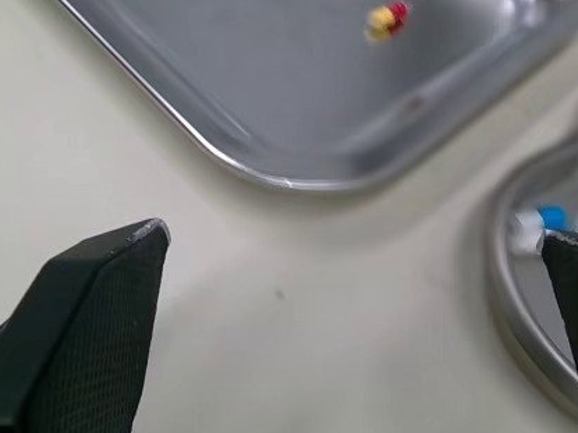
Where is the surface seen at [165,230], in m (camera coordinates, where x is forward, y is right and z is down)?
(0.104, -0.023, 0.003)

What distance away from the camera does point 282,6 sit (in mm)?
239

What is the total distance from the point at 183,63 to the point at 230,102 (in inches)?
1.11

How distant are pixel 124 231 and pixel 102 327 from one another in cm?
2.4

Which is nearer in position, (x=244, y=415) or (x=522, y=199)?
(x=244, y=415)

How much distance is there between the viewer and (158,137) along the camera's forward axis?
0.200 m

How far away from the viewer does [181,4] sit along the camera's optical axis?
23.6 centimetres

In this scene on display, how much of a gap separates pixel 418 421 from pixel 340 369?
2.6cm

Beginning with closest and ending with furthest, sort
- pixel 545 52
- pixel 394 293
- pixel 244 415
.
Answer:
1. pixel 244 415
2. pixel 394 293
3. pixel 545 52

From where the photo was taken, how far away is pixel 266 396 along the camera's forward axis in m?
0.153

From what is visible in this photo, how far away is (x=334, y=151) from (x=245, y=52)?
6.0 centimetres

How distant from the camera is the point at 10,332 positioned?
6.4 cm

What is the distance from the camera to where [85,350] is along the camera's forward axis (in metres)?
0.067

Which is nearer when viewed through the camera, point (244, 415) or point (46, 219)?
point (244, 415)

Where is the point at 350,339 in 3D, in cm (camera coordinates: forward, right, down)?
(16.4, 1.9, 3.7)

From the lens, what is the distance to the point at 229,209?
0.185m

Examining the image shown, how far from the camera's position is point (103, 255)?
0.077 meters
